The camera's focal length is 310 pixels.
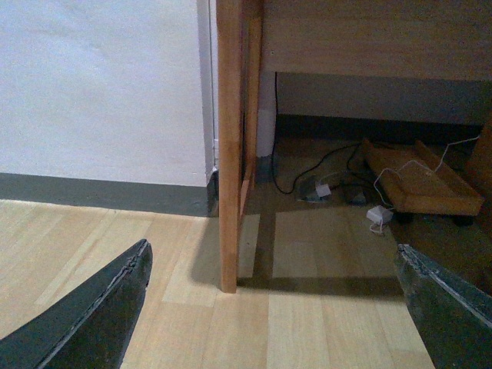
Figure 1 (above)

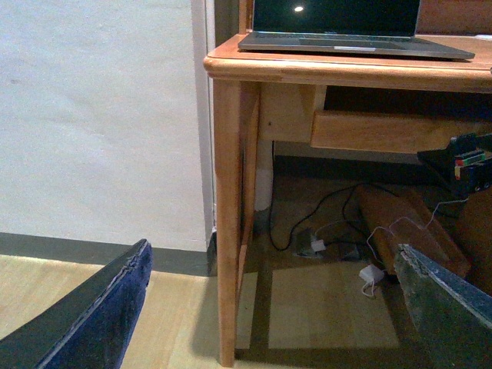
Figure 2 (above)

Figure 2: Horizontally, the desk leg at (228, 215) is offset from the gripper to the left.
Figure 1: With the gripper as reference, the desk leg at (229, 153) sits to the left.
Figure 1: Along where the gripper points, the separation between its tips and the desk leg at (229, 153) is 405 millimeters.
